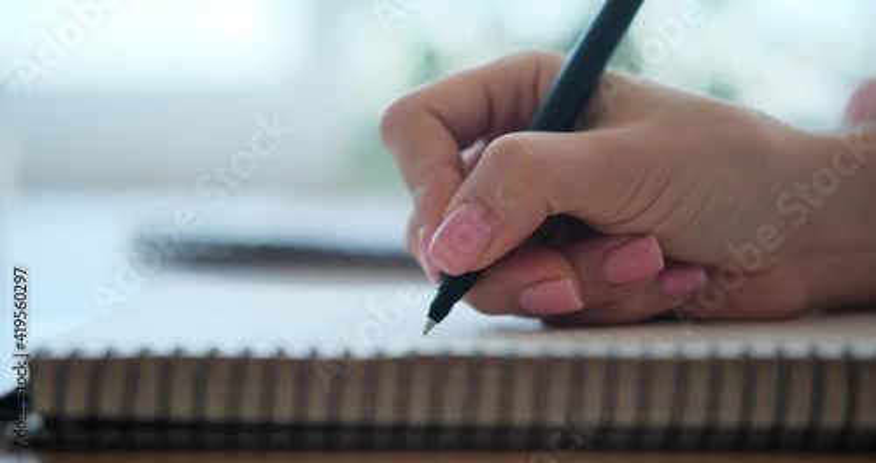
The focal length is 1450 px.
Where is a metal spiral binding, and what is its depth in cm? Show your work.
Pixel: (850, 398)
Endpoints: (843, 448), (850, 348)
Apparent size = sqrt((850 - 843)^2 + (448 - 348)^2) = 100 px
True size ≈ 2.3 cm
Distance from the camera = focal length * true size / apparent size = 1450 * 2.3 / 100 = 33.3 cm
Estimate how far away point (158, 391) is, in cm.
33.6
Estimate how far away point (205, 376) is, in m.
0.336
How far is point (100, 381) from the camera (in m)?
0.337
